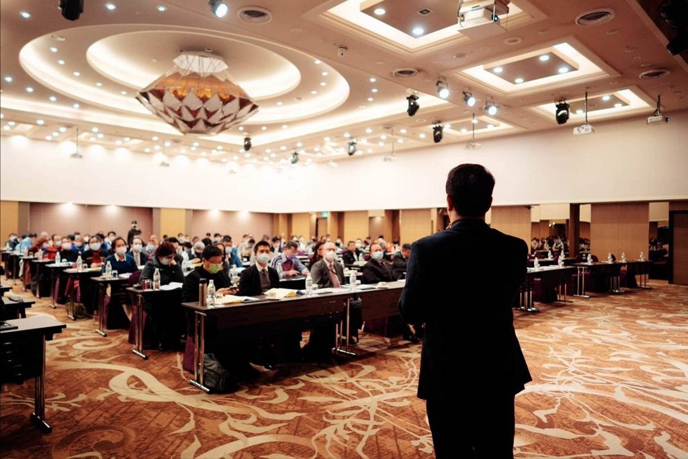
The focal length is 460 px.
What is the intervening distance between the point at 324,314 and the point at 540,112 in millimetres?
9851

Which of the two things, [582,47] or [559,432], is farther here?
[582,47]

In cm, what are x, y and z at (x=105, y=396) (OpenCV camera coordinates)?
(-234, 164, 448)

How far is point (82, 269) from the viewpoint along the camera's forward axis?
333 inches

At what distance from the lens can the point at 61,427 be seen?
3748mm

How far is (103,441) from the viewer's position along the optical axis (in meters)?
3.51

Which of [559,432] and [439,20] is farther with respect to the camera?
[439,20]

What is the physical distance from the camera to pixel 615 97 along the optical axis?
11.5 m

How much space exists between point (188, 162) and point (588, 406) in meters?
19.5

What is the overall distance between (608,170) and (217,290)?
12391 mm

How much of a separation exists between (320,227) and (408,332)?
15.9 m

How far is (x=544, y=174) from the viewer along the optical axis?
14594mm

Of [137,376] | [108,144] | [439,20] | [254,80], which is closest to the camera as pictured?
[137,376]

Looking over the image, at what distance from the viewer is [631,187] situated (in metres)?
13.0

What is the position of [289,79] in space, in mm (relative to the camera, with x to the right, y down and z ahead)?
(-1430, -3962, 12070)

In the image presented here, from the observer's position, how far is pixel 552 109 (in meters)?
13.0

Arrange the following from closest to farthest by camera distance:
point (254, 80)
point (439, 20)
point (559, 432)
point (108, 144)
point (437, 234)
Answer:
point (437, 234) → point (559, 432) → point (439, 20) → point (254, 80) → point (108, 144)

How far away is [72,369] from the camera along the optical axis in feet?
17.5

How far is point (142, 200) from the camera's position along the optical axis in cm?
1958

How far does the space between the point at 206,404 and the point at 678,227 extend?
49.0ft

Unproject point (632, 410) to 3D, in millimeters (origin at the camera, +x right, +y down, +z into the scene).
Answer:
(2689, 1684, 4254)

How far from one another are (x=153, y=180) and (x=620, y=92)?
17.5m

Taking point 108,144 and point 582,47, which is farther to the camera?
point 108,144
